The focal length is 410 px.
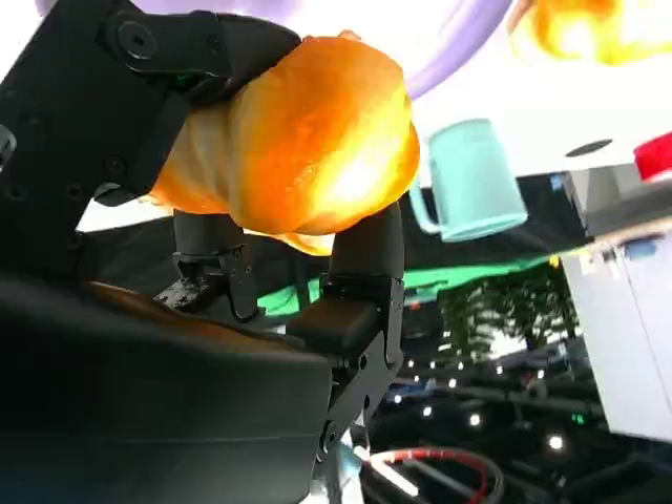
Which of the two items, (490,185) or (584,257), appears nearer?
(490,185)

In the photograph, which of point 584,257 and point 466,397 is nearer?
point 584,257

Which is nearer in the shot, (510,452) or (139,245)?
(139,245)

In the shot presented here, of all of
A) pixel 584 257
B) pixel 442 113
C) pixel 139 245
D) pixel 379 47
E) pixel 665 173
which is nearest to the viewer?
pixel 379 47

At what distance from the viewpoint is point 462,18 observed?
20.4cm

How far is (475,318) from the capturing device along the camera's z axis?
4152mm

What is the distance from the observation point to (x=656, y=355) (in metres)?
2.084

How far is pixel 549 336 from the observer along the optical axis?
3921 mm

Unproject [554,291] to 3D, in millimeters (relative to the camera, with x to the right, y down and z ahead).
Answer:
(2098, 339, 3928)

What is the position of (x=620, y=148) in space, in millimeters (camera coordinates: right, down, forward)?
(384, -146, 551)

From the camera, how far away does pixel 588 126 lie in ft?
1.437

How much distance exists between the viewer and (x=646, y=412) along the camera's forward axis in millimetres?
2209

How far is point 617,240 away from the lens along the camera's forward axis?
1842mm

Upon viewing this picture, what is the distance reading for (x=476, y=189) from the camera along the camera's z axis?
1.158 ft

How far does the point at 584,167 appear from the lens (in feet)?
1.997

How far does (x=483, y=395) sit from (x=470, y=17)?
455.2 cm

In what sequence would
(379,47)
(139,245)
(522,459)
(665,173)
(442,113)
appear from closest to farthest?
(379,47) → (442,113) → (665,173) → (139,245) → (522,459)

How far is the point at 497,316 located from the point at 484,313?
12.4 cm

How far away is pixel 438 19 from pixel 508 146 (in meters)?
0.275

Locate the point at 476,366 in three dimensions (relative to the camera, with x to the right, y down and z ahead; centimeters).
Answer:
(145.7, 115.7, 427.5)

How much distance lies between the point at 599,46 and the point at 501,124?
0.578 ft

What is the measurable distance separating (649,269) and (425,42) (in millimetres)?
2317

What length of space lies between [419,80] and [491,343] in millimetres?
4277
